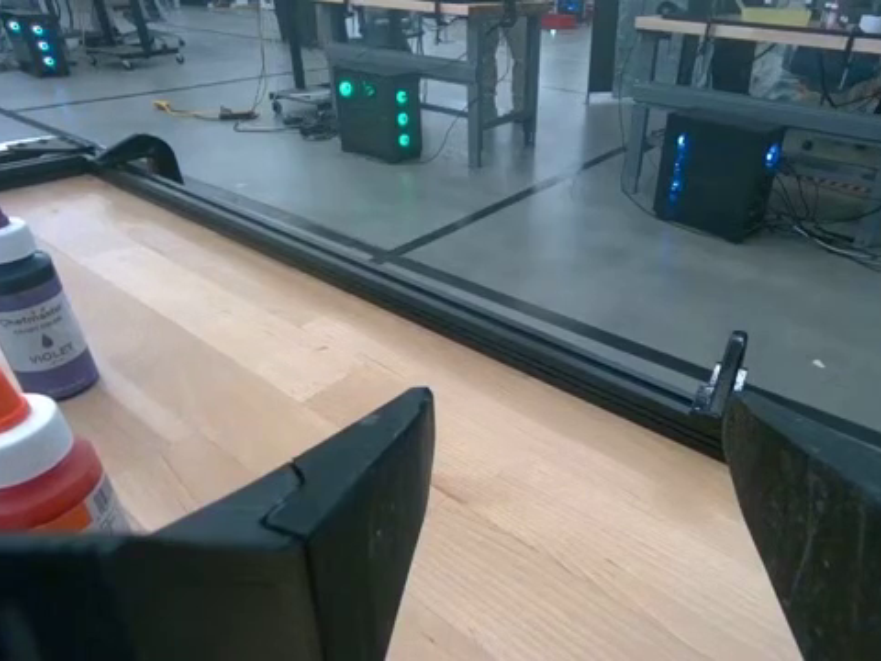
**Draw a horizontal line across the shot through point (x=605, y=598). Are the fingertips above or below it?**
above

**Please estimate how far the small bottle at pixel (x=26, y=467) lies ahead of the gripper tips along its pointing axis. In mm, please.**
~48 millimeters

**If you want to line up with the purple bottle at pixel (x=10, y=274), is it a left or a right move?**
left

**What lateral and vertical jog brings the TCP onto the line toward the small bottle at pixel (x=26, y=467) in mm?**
155 millimeters left, 42 millimeters down

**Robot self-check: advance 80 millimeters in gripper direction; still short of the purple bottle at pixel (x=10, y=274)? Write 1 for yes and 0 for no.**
1

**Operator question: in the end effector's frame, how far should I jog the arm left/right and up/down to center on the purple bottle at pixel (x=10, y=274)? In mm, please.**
264 millimeters left, 21 millimeters down

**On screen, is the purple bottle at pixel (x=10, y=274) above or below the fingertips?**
above

